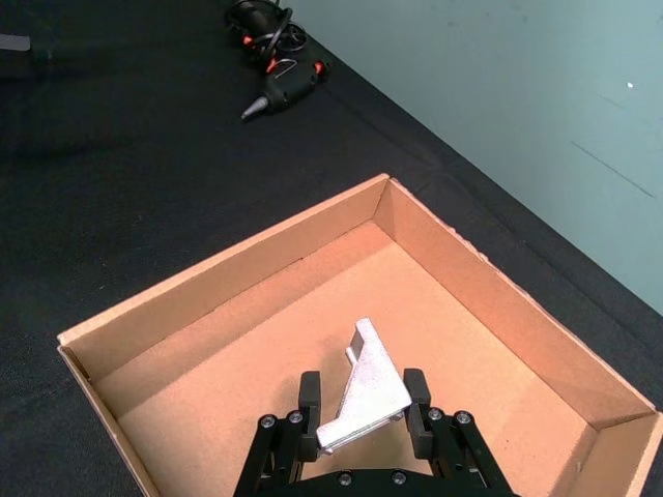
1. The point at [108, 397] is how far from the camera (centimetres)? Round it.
Roughly 18 centimetres.
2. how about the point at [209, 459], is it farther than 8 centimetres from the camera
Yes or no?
Yes.
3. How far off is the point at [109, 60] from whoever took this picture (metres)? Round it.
It's 0.34 metres away.
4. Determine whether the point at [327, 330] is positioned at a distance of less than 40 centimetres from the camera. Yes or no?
Yes.
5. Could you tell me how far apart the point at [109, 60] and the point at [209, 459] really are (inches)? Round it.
Close to 13 inches.
